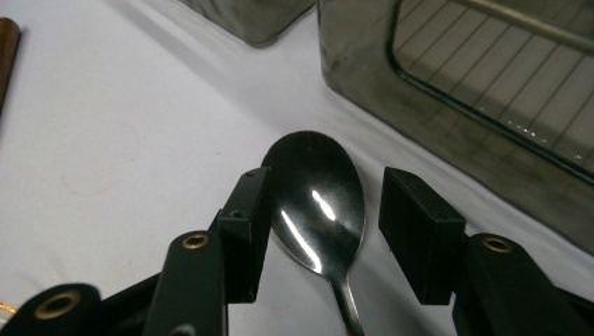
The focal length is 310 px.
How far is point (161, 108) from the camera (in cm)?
15.1
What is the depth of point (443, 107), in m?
0.093
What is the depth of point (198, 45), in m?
0.166
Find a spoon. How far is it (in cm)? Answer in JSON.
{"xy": [318, 202], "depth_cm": 9.7}
